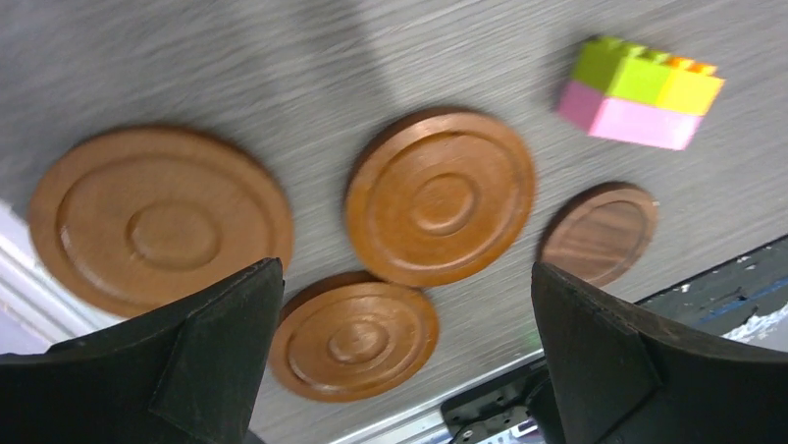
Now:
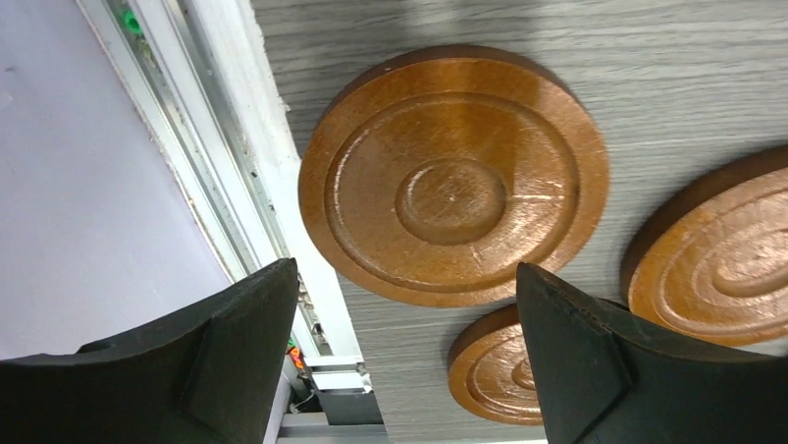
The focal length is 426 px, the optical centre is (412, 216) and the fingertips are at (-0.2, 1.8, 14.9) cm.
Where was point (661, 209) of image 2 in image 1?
[344, 191]
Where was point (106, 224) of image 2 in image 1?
out of view
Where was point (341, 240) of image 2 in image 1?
[105, 292]
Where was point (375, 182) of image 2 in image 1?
[104, 241]
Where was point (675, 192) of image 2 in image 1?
[347, 176]
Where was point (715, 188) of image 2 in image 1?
[360, 165]
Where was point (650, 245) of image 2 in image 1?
[347, 220]
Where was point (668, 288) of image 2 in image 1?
[389, 246]
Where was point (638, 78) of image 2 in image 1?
[257, 110]
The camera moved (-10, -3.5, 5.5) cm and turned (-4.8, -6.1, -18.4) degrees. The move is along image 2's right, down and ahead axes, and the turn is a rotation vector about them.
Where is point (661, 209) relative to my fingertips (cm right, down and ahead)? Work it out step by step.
Same point in image 1: (344, 191)
Lens distortion: small
Without the rotation = (344, 191) rotated by (4.8, 6.1, 18.4) degrees = (406, 143)
Disparity in x = 406 - 661 = -255 px
Pixels from centre = 406 - 412 = -6 px
Depth = (focal length · move right - pixels from centre · move ahead) / disparity = (426 · (-10) - (-6) · 5.5) / (-255) = (-4260 - (-33)) / (-255) = -4227 / (-255) = 16.6 cm
Right of the camera = (x - centre x) · depth / focal length = (661 - 412) · 16.6 / 426 = 9.7 cm
Down from the camera = (y - centre y) · depth / focal length = (209 - 216) · 16.6 / 426 = -0.3 cm
From the fingertips = (right, down, depth) - fingertips = (9.7, -0.3, 16.6) - (-0.2, 1.8, 14.9) = (9.9, -2.1, 1.7) cm
Between the fingers? no
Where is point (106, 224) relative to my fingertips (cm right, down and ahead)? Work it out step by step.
Same point in image 1: out of view, so can't triangulate
Depth ≈ 17.6 cm
Right of the camera ≈ -12.8 cm
Down from the camera ≈ 0.3 cm
From the fingertips = (right, down, depth) - fingertips = (-12.8, 0.3, 17.6) - (-0.2, 1.8, 14.9) = (-12.6, -1.5, 2.7) cm
Between the fingers? no
